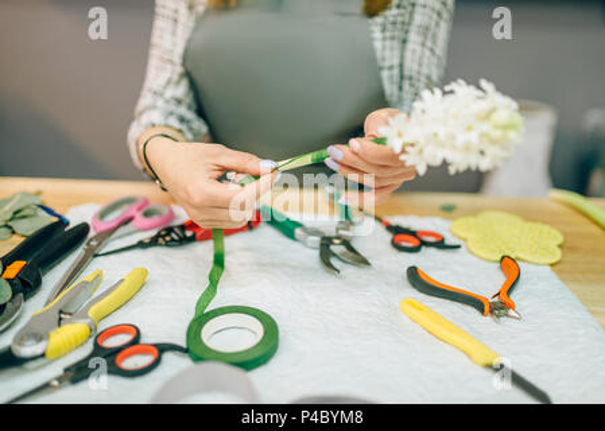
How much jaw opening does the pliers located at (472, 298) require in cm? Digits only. 5.2
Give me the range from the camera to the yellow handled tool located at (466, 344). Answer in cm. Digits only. 45.0
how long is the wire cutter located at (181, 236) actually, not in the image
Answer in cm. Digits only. 17.5
